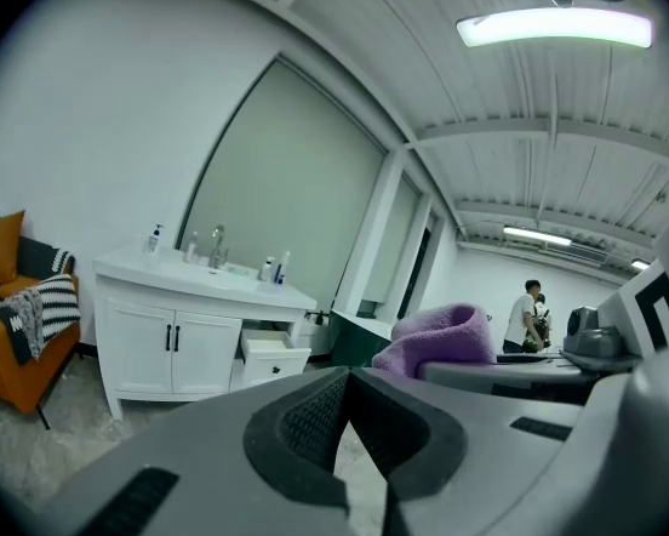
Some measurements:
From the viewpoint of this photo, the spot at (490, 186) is 2096 millimetres away.
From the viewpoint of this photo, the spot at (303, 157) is 1426 millimetres away.
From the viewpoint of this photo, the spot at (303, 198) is 1531 millimetres away.
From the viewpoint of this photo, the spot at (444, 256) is 3418 millimetres away.
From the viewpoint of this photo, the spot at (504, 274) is 3198 millimetres away.
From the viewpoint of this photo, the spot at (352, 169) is 1772 millimetres away.
